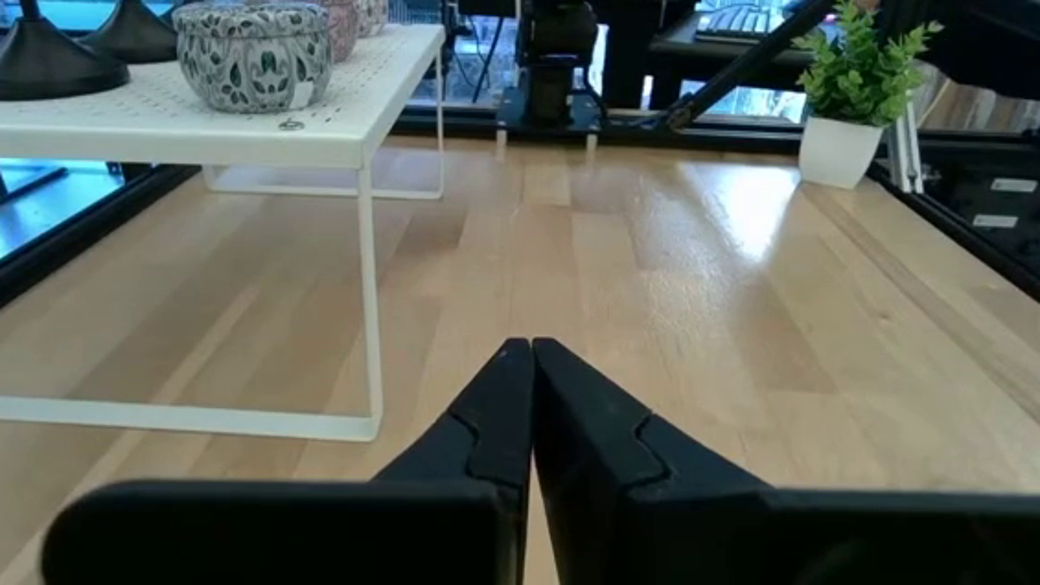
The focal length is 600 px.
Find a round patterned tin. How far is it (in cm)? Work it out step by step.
Pixel: (254, 45)
Edges: (179, 57), (332, 57)
Apparent size = 332 - 179 = 153 px
Physical size ≈ 5.9 cm
Distance from the camera = focal length × physical size / apparent size = 600 × 5.9 / 153 = 23.1 cm
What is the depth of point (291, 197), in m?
0.559
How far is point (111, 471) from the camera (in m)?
0.273
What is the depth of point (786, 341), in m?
0.375
